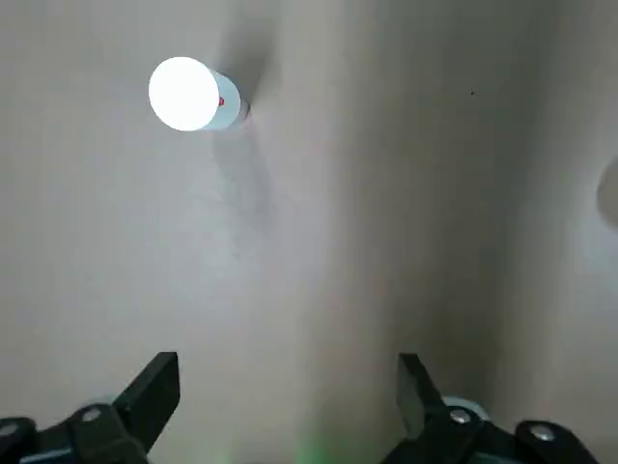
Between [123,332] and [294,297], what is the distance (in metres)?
0.271

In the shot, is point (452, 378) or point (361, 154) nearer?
point (361, 154)

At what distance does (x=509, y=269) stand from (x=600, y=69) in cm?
28.6

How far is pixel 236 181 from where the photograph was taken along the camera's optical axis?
0.511 metres

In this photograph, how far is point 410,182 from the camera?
0.516 meters

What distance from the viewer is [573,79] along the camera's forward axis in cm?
48.3

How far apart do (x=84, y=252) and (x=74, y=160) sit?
13.0 cm

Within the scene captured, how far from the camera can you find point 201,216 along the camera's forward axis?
1.719 feet

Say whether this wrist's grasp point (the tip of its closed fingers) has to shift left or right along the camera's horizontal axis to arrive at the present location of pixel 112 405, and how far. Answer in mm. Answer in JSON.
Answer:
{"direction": "left", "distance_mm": 47}

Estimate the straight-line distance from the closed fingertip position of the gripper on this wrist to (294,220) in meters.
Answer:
0.381

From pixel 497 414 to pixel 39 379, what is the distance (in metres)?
0.757

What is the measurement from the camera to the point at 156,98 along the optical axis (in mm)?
314

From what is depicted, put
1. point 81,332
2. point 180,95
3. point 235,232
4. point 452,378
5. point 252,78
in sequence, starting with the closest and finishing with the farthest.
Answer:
1. point 180,95
2. point 252,78
3. point 235,232
4. point 81,332
5. point 452,378

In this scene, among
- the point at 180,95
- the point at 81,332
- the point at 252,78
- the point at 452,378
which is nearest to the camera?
the point at 180,95

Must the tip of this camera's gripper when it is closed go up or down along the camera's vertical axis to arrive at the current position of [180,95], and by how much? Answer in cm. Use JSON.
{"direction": "up", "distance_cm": 17.0}

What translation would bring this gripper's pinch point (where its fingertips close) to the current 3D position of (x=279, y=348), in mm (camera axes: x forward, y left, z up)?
(431, 41, -123)

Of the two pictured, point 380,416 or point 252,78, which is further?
point 380,416

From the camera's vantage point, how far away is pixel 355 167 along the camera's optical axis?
0.509 metres

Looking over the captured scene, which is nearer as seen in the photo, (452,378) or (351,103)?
(351,103)

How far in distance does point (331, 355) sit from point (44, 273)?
1.461ft

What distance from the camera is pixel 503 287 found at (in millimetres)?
566

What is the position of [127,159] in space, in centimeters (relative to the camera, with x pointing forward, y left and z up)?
(50.0, 24.5, 10.4)

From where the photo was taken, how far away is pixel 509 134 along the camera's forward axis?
50.1cm

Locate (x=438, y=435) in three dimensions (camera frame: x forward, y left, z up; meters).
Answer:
(0.089, -0.031, -0.047)

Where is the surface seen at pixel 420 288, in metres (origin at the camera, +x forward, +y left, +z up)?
(0.563, -0.165, -0.077)

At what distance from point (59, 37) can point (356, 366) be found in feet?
2.000

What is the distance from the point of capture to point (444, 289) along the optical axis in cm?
56.4
